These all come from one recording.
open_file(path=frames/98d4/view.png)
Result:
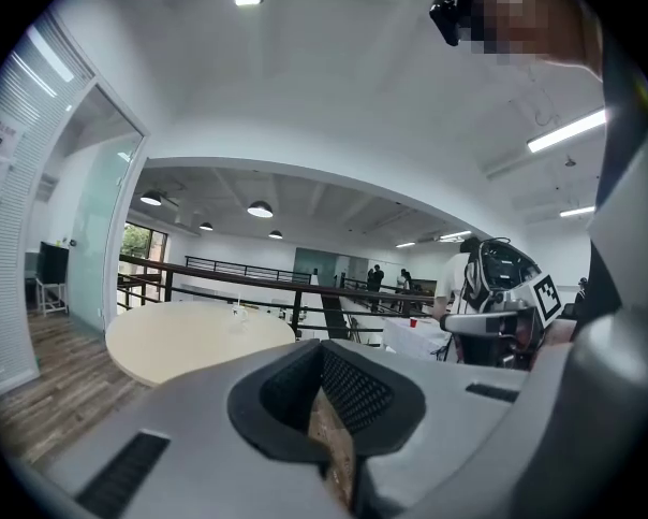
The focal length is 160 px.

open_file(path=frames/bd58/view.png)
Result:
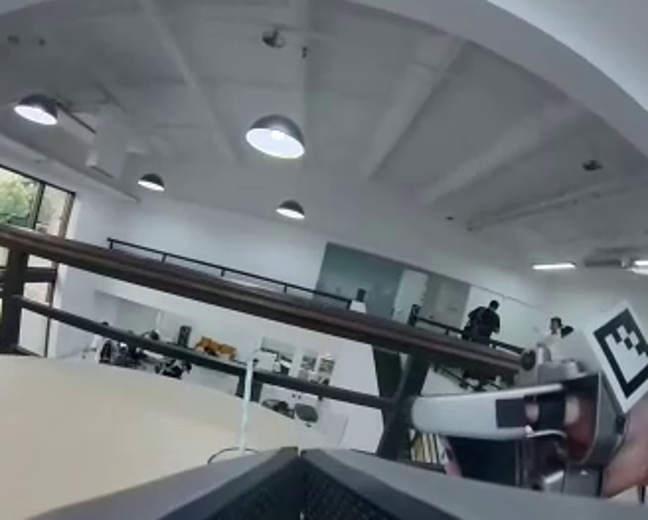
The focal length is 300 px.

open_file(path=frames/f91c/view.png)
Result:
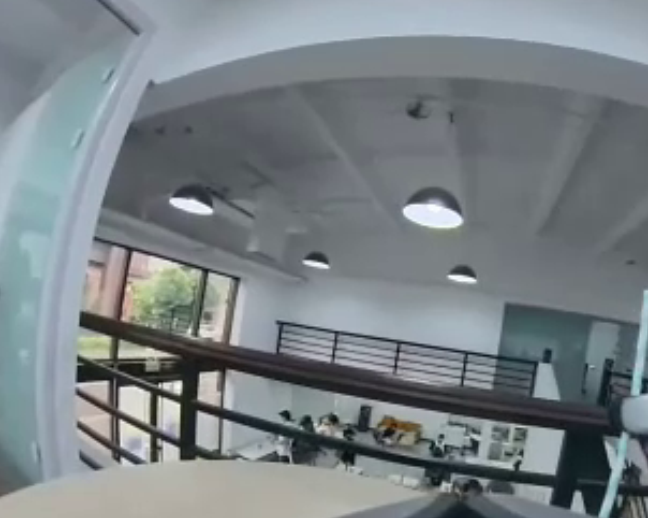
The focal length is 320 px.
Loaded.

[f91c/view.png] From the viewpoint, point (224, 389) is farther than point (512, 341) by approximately 1.6 m.
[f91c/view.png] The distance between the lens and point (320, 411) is 7.5 m.
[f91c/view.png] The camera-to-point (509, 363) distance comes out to 5.4 m.
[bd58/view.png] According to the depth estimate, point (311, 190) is 6.4 m from the camera.
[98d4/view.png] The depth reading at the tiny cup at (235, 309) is 0.9 m.
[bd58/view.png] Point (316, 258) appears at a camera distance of 6.5 m.
